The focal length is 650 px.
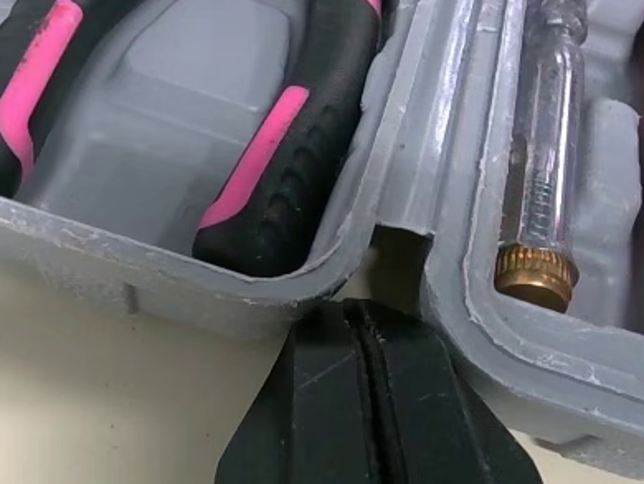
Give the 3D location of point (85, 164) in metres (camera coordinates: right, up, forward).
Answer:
(-0.037, 0.012, 0.102)

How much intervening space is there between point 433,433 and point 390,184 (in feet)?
0.124

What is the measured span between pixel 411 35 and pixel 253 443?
71 millimetres

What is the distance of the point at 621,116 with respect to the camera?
119 mm

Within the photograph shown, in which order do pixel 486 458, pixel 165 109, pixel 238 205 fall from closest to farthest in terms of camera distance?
pixel 486 458 → pixel 238 205 → pixel 165 109

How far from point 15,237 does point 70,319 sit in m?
0.021

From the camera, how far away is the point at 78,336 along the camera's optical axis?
0.315ft

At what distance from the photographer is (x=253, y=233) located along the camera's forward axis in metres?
0.083

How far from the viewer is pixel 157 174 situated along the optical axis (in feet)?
0.337

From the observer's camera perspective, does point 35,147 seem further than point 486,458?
Yes

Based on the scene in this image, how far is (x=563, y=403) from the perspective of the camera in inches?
3.05

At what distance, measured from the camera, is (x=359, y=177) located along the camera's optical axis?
92mm

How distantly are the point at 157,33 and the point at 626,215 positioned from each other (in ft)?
0.277

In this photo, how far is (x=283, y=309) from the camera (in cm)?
8.0

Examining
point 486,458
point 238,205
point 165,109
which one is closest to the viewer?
point 486,458

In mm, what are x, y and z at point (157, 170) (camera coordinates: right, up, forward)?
(-26, 11, 103)

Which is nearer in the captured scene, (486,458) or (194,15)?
(486,458)

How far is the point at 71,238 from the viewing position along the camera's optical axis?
0.078 meters

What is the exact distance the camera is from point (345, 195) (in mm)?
90

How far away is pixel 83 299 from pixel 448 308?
53 mm

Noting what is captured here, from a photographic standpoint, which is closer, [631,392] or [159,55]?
[631,392]

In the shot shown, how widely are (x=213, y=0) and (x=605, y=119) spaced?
73mm

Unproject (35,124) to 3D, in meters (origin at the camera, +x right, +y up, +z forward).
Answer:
(-0.040, 0.017, 0.091)
